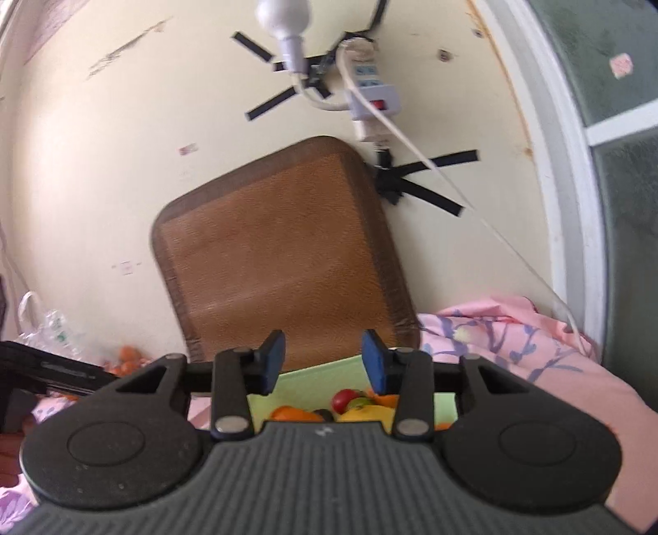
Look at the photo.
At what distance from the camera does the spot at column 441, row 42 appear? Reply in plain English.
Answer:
Looks like 387 millimetres.
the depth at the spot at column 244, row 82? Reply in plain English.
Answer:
Approximately 448 millimetres.
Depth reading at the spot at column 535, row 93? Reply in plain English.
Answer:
Close to 328 millimetres.
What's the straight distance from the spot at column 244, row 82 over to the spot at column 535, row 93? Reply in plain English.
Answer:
475 millimetres or so.
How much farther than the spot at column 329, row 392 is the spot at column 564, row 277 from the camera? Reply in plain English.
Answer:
By about 65 millimetres.
